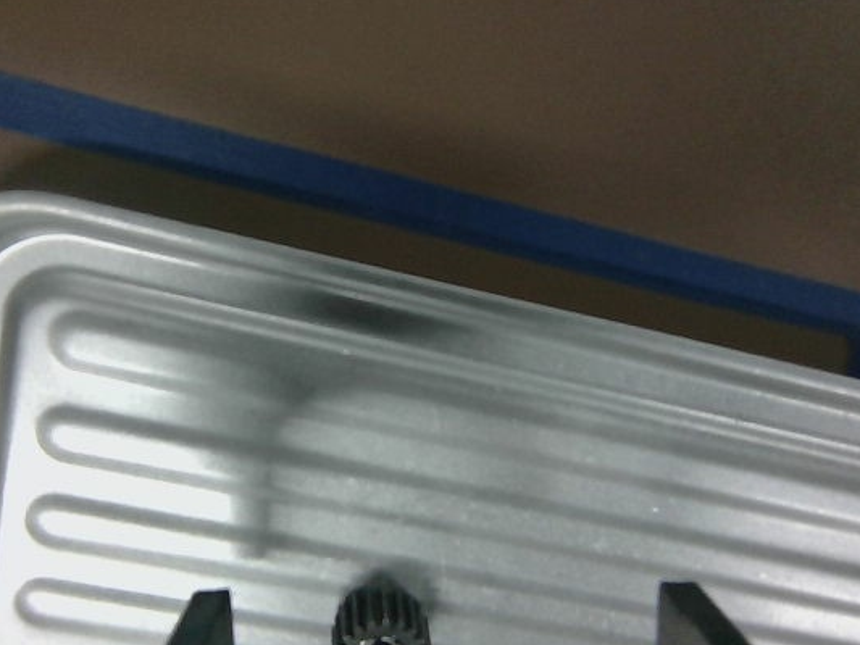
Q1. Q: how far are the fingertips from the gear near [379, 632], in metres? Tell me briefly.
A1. The distance separating the gear near [379, 632] from the fingertips is 0.014 m.

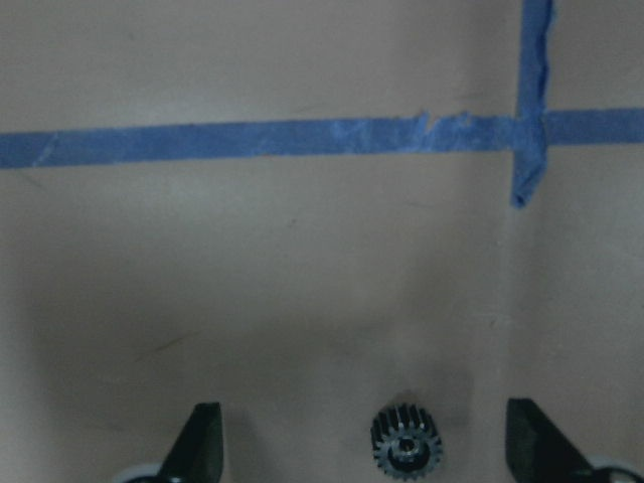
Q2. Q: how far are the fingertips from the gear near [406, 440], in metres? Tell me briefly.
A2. The distance separating the gear near [406, 440] from the fingertips is 0.018 m.

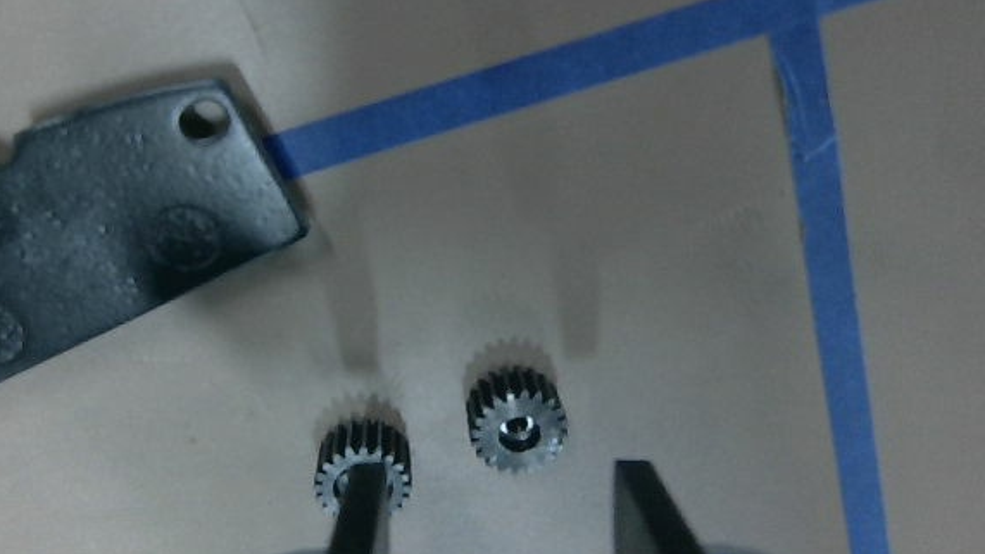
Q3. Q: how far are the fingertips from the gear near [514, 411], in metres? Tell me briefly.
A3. The distance separating the gear near [514, 411] from the fingertips is 0.023 m.

